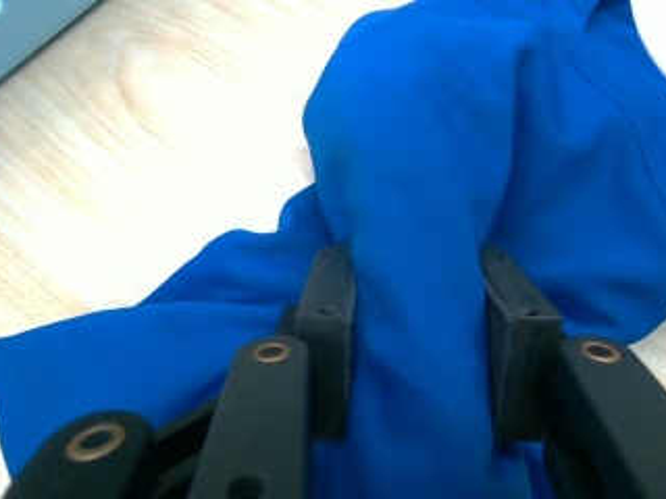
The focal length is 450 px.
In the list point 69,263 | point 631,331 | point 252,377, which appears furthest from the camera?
point 69,263

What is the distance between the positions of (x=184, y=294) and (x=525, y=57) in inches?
3.64

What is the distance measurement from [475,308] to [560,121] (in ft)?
0.164

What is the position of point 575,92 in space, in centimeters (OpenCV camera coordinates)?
(5.8, -3.8, 10.4)

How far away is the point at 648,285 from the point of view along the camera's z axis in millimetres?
86

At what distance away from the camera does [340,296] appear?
7.9 cm

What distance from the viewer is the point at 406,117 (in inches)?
3.60

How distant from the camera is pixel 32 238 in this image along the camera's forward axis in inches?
5.24

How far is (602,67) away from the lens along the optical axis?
114 millimetres

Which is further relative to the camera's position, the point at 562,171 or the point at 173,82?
the point at 173,82

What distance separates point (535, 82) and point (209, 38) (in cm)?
10.8

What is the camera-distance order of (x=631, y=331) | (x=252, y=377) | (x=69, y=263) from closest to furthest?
(x=252, y=377) → (x=631, y=331) → (x=69, y=263)

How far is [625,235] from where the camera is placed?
9.0 centimetres

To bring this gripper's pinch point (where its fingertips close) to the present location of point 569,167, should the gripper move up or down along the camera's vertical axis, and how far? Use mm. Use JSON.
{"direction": "up", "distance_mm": 24}

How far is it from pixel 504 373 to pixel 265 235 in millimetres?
59

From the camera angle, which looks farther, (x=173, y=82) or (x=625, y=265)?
(x=173, y=82)

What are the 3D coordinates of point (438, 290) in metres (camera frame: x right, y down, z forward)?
(0.019, 0.007, 0.081)

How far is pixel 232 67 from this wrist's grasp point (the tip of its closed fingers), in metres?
0.091

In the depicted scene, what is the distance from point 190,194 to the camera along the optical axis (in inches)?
5.26

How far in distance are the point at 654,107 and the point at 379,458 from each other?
0.102 meters

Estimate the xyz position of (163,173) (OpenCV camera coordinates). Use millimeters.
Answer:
(-50, -22, 137)

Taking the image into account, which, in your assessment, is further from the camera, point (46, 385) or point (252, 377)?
point (46, 385)

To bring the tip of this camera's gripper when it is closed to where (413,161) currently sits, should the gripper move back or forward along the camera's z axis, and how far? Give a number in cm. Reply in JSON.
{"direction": "back", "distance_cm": 2.2}

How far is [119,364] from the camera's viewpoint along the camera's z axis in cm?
9.3

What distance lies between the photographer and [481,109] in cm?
9.3

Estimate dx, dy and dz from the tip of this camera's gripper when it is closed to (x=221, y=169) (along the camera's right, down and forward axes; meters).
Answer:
(-0.050, -0.030, 0.024)

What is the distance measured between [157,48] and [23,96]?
1.74 inches
